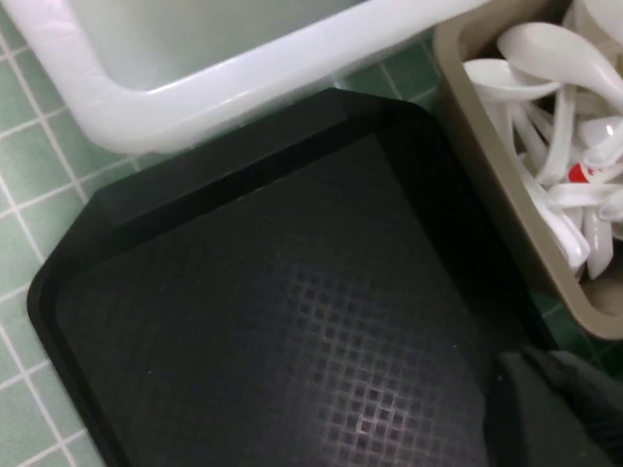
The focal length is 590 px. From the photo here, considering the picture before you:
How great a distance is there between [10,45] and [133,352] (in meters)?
0.22

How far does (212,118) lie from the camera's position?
0.27 m

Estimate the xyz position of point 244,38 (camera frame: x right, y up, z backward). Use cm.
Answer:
(-4.8, 14.0, -42.7)

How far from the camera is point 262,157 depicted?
0.39m

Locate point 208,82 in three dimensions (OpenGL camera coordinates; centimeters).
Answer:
(-4.7, 6.9, -27.0)

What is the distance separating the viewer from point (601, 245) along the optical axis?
1.290 ft

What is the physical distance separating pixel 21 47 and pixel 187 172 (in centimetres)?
14.4

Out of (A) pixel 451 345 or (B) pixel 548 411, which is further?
(A) pixel 451 345

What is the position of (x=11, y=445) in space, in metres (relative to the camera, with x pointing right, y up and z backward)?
(-0.181, -0.128, -0.357)

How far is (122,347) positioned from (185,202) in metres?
0.10

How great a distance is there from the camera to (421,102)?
0.45m

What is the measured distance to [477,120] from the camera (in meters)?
0.36

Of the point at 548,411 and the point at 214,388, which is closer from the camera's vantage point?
the point at 548,411

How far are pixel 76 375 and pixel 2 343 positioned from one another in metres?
0.05

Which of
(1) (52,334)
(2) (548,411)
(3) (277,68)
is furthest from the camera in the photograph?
(1) (52,334)

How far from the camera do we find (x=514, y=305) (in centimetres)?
43.1

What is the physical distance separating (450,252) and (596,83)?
145 mm

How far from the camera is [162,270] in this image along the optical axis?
0.39 m

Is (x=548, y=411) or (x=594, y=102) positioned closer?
(x=548, y=411)

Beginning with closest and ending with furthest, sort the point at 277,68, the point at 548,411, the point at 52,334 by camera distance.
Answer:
1. the point at 548,411
2. the point at 277,68
3. the point at 52,334

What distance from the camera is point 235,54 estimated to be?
1.391ft

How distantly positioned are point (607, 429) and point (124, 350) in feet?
1.10

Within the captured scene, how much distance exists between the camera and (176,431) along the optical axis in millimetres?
374
